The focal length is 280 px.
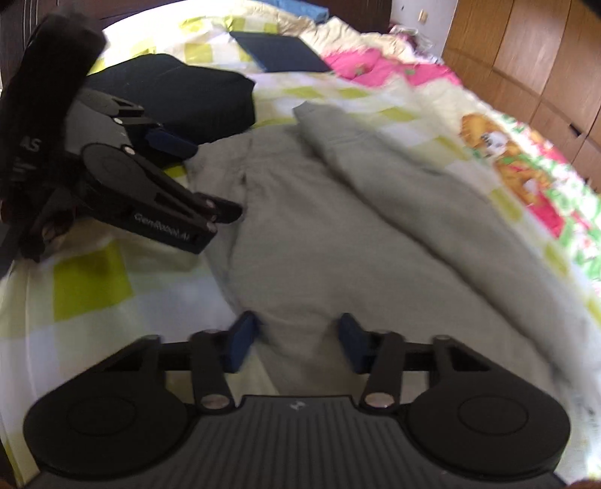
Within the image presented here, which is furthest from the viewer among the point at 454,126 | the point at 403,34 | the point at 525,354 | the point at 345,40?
the point at 403,34

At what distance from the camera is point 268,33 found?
20.25 inches

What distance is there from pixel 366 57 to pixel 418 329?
2.454 ft

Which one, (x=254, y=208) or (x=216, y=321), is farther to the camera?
(x=254, y=208)

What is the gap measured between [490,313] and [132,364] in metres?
0.220

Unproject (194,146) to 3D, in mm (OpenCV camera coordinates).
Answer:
(-91, -95, 222)

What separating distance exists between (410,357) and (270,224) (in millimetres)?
135

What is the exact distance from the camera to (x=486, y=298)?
17.6cm

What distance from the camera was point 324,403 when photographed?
0.185 feet

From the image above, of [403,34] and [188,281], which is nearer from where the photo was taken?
[188,281]

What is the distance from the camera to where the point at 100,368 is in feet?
0.198

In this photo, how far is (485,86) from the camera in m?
1.411

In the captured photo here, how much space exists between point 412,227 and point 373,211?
35mm

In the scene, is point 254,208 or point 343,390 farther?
point 254,208

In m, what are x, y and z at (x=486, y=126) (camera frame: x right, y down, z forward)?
(0.433, -0.292, 0.483)

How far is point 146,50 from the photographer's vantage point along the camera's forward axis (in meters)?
0.357

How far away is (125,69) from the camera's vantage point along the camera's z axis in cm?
24.4

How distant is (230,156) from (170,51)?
0.346 meters

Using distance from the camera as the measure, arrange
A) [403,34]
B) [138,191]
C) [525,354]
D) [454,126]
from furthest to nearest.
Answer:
[403,34] > [454,126] > [525,354] > [138,191]

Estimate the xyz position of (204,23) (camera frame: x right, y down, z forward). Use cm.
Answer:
(-19.2, -47.2, 40.2)

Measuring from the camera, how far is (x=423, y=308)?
0.155 m

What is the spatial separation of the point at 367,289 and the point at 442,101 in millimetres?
690

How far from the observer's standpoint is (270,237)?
0.187m
